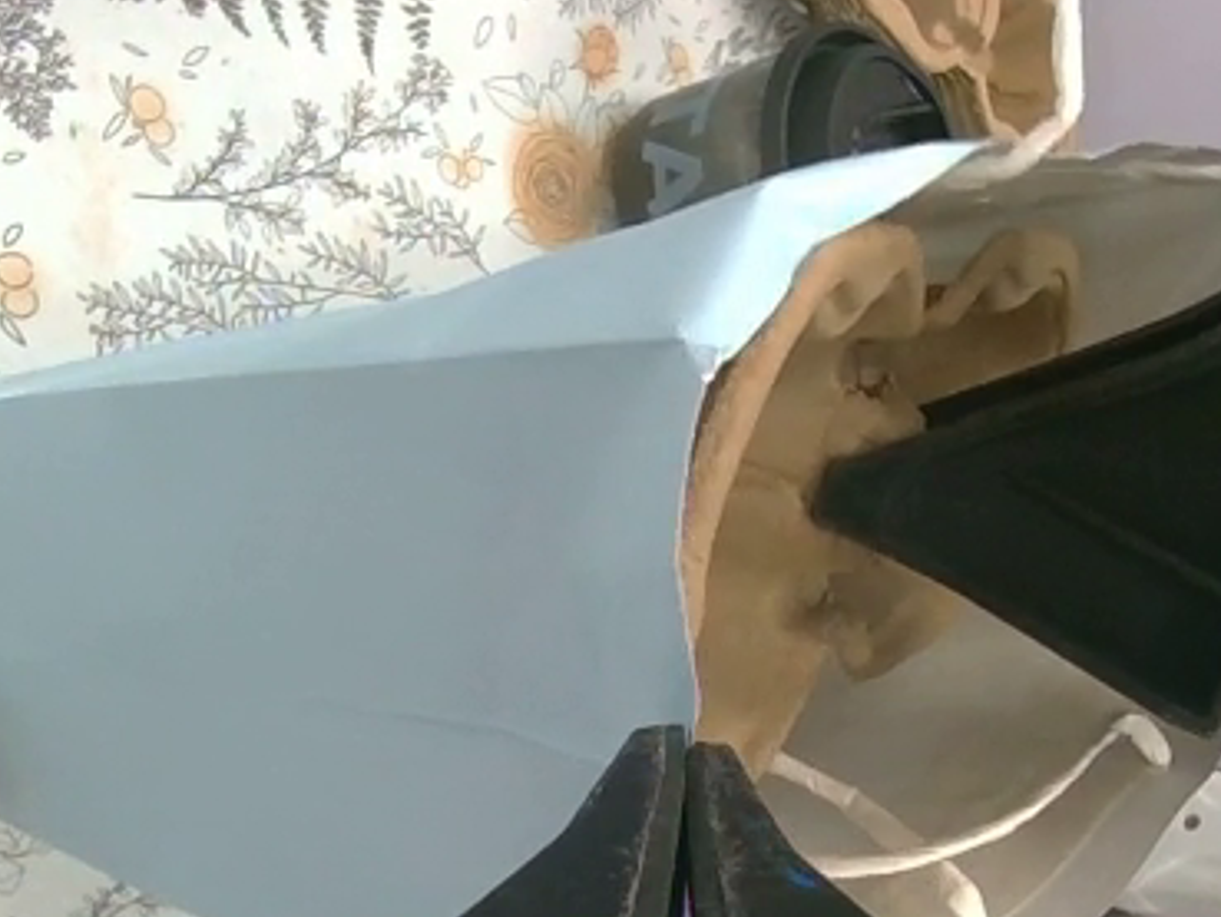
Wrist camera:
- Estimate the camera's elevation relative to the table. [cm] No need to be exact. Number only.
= 36
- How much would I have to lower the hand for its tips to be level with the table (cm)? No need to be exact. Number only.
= 26
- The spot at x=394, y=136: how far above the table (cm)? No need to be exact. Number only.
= 0
